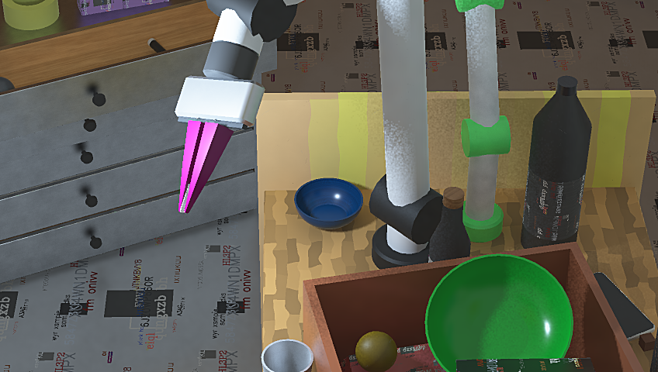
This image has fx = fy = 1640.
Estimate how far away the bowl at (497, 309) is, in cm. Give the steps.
Real size ≈ 19.4 cm
Edge pixels: (425, 319), (568, 300)
Size in the image = √((568 - 425)² + (319 - 300)²) = 144 px
Distance = focal length × real size / size in the image = 1640 × 19.4 / 144 = 220.9 cm
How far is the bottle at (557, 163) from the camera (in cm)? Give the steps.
Real size ≈ 8.5 cm
Edge pixels: (529, 160), (586, 166)
Size in the image = √((586 - 529)² + (166 - 160)²) = 57 px
Distance = focal length × real size / size in the image = 1640 × 8.5 / 57 = 244.6 cm
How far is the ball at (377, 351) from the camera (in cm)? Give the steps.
Real size ≈ 5.5 cm
Edge pixels: (355, 351), (396, 351)
Size in the image = 396 - 355 = 41 px
Distance = focal length × real size / size in the image = 1640 × 5.5 / 41 = 220.0 cm
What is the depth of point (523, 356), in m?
2.23
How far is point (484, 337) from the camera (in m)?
2.24
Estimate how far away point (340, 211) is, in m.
2.66
